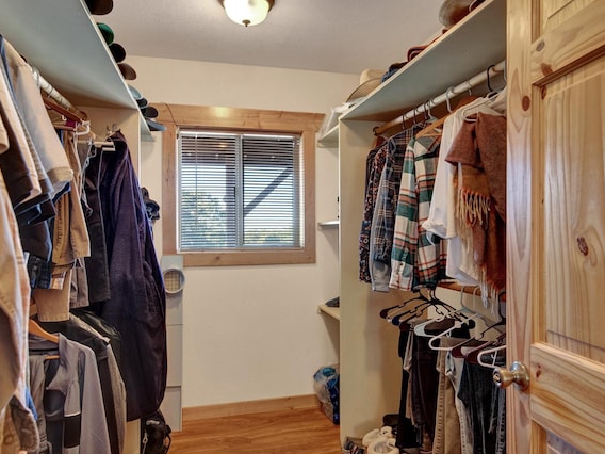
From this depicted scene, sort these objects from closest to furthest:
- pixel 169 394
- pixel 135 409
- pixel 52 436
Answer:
pixel 52 436 → pixel 135 409 → pixel 169 394

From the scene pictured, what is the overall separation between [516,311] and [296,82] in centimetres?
235

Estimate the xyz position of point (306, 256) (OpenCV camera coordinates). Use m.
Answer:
(0.03, 0.21, 2.82)

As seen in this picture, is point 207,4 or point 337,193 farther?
point 337,193

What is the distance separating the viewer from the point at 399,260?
1.58 m

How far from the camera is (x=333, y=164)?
288 centimetres

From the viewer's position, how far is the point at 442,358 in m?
1.49

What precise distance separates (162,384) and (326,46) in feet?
7.00

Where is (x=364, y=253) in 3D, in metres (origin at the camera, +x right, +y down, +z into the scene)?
(0.31, 0.13, 1.95)

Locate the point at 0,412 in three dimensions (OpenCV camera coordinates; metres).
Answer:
(-0.44, 0.27, 0.58)

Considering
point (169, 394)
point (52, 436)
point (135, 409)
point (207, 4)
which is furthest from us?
point (169, 394)

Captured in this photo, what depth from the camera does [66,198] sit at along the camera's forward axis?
1.15 metres

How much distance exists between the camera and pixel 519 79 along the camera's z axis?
88 cm

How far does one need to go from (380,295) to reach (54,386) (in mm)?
1634

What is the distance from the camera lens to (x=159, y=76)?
261 centimetres

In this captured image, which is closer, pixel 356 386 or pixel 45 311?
pixel 45 311

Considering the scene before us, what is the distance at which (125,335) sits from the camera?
5.52 ft

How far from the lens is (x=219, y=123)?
270cm

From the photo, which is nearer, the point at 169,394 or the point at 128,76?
the point at 128,76

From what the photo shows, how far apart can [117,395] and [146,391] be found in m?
0.28

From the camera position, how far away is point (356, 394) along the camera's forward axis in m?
2.25

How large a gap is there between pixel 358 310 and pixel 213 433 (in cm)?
119

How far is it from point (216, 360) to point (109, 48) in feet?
6.60
